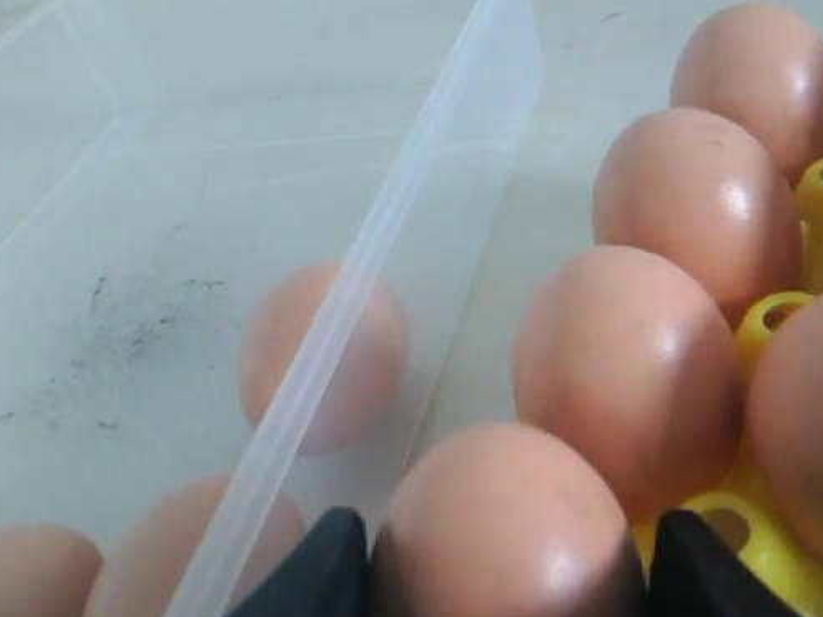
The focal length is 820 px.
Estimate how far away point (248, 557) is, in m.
0.15
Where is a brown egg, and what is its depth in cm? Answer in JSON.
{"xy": [507, 586], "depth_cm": 9.6}
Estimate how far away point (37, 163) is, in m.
0.37
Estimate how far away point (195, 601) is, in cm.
14.2
